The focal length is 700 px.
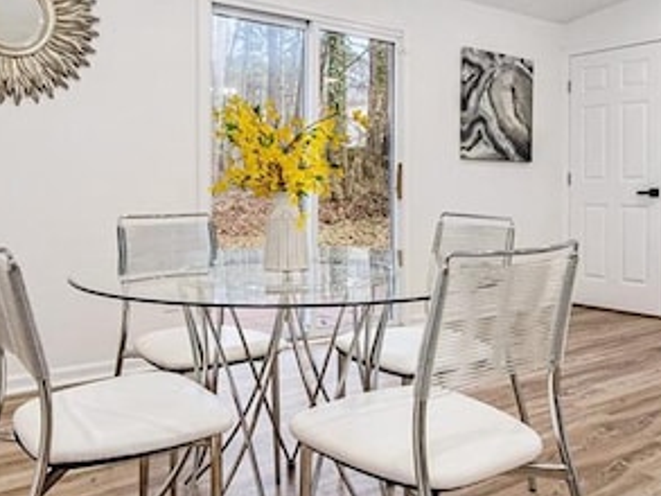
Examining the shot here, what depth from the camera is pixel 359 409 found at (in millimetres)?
1656

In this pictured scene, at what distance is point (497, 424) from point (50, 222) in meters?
2.52

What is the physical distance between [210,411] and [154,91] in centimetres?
242

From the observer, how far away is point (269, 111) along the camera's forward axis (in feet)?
6.72

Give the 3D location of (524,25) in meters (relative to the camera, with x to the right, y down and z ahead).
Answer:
(1.54, -1.78, 5.61)

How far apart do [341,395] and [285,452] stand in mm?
618

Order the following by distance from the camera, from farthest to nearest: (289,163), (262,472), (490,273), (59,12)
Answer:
(59,12) > (262,472) > (289,163) > (490,273)

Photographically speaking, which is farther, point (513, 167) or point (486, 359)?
point (513, 167)

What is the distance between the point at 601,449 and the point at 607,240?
3333mm

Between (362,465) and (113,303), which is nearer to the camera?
(362,465)

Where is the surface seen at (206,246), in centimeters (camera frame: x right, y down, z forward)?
(-48, -1, 266)

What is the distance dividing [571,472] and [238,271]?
1.19 m

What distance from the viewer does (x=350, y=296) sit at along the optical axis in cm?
173

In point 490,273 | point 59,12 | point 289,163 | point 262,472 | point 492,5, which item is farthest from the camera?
point 492,5

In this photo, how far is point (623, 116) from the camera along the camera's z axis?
5597 millimetres

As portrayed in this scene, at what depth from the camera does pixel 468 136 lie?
5.23 meters

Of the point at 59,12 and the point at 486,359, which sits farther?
the point at 59,12

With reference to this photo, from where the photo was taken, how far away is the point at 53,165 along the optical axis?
3.34 m

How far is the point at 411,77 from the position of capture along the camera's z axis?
4.85 meters

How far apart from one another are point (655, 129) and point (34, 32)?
443 cm

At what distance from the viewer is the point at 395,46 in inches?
188

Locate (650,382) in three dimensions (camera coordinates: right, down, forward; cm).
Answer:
(163, 68, 369)

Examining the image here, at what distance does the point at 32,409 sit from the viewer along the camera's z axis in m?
1.66
